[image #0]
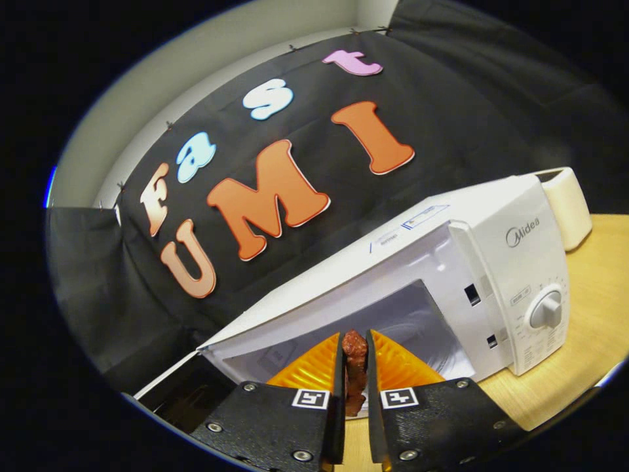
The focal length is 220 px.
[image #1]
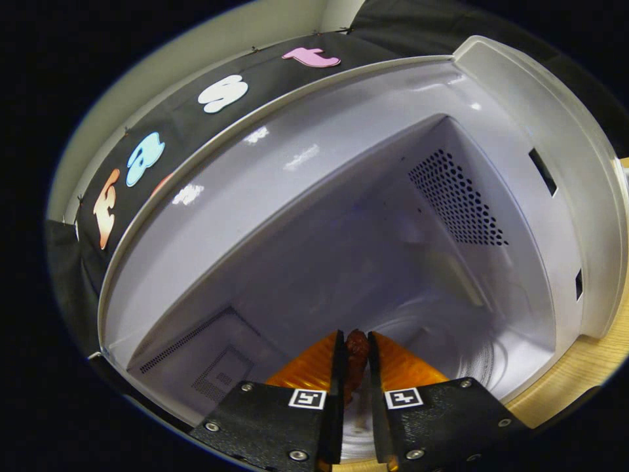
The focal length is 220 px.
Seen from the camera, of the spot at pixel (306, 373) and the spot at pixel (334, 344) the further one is the spot at pixel (334, 344).
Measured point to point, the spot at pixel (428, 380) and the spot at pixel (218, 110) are 79.3 centimetres apart.
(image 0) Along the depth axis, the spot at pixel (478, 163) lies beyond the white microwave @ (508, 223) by 37.3 centimetres.
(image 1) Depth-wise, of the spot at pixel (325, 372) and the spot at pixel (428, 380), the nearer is the spot at pixel (428, 380).
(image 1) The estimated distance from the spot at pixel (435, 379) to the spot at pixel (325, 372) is 5.8 centimetres.
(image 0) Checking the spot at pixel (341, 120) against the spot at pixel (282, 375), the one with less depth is the spot at pixel (282, 375).
